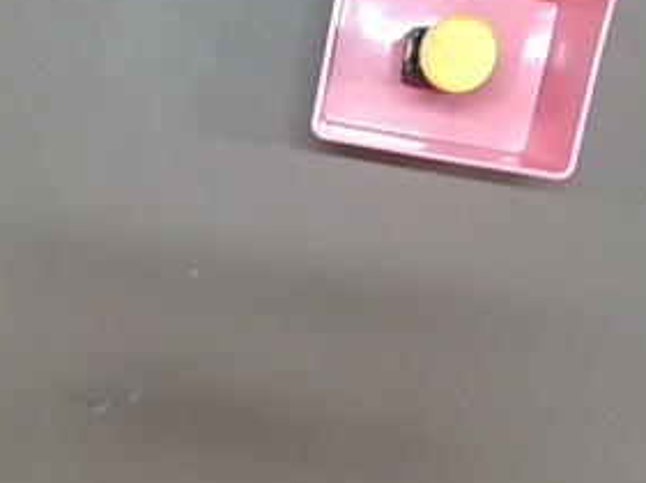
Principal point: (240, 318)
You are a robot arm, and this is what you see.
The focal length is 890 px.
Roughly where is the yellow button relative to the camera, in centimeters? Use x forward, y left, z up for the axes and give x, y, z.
(44.7, -10.9, 13.4)
